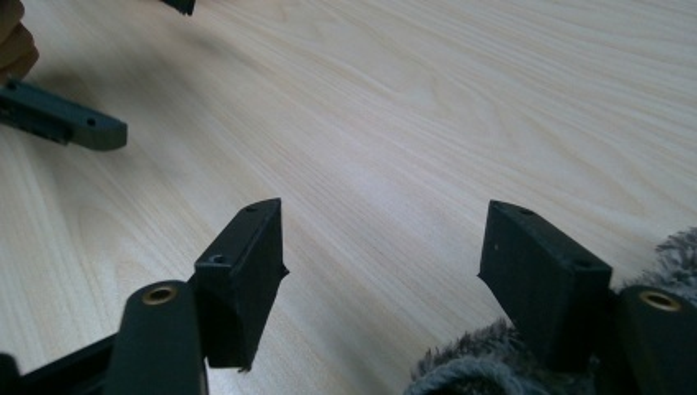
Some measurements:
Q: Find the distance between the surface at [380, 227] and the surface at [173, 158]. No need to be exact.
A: Around 0.11 metres.
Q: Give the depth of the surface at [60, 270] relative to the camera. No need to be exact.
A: Around 0.15 metres.
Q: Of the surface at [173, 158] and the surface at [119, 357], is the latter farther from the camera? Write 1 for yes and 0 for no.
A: 0
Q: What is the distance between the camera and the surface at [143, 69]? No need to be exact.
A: Around 0.23 metres.
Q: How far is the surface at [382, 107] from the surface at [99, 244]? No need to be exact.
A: Around 0.15 metres.
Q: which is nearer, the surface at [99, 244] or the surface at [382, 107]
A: The surface at [99, 244].
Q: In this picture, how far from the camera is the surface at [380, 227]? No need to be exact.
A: Around 0.15 metres.
